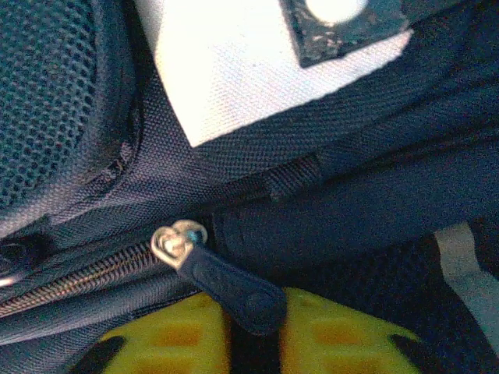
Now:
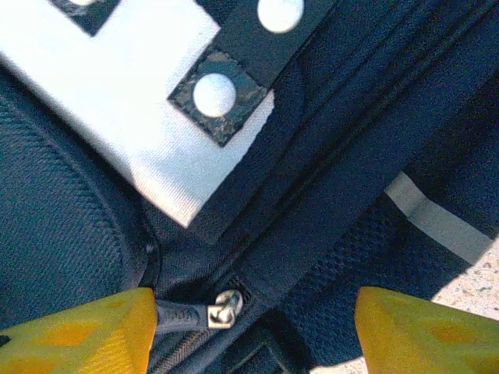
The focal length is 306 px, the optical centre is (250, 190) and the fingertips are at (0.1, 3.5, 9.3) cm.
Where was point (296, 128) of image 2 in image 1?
[407, 102]
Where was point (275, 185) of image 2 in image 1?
[341, 156]
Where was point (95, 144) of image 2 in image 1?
out of view
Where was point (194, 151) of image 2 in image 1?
[264, 50]
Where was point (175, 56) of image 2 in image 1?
out of view
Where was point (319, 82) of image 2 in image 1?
[475, 60]
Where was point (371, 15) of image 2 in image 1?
out of view
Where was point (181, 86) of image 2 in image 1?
out of view
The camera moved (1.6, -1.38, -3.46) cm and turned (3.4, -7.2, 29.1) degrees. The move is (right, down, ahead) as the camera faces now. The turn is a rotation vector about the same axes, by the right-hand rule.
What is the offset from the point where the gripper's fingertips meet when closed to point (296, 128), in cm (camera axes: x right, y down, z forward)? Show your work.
Same point in image 1: (407, 102)
Lens distortion: small
With the camera's turn undone = (407, 102) rotated by (-3.4, 7.2, -29.1) degrees = (390, 39)
Shift in x = 390 - 296 = 94 px
Pixels from centre = 390 - 250 = 140 px
Depth = (focal length * move right - pixels from centre * move ahead) / shift = (306 * 1.6 - 140 * (-3.46)) / 94 = (489.6 - (-484.4)) / 94 = 974 / 94 = 10.4 cm
Right of the camera = (x - centre x) * depth / focal length = (296 - 250) * 10.4 / 306 = 1.6 cm
Down from the camera = (y - centre y) * depth / focal length = (128 - 190) * 10.4 / 306 = -2.1 cm
From the fingertips = (right, down, depth) - fingertips = (1.6, -2.1, 10.4) - (0.1, 3.5, 9.3) = (1.5, -5.6, 1.1) cm
Between the fingers? no
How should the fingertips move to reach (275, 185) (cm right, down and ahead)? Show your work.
Same point in image 1: (341, 156)
Lens distortion: small
With the camera's turn undone = (341, 156) rotated by (-3.4, 7.2, -29.1) degrees = (357, 122)
Shift in x = 357 - 275 = 82 px
Pixels from centre = 357 - 250 = 107 px
Depth = (focal length * move right - pixels from centre * move ahead) / shift = (306 * 1.6 - 107 * (-3.46)) / 82 = (489.6 - (-370.22)) / 82 = 859.82 / 82 = 10.5 cm
Right of the camera = (x - centre x) * depth / focal length = (275 - 250) * 10.5 / 306 = 0.9 cm
Down from the camera = (y - centre y) * depth / focal length = (185 - 190) * 10.5 / 306 = -0.2 cm
From the fingertips = (right, down, depth) - fingertips = (0.9, -0.2, 10.5) - (0.1, 3.5, 9.3) = (0.8, -3.7, 1.2) cm
Between the fingers? no
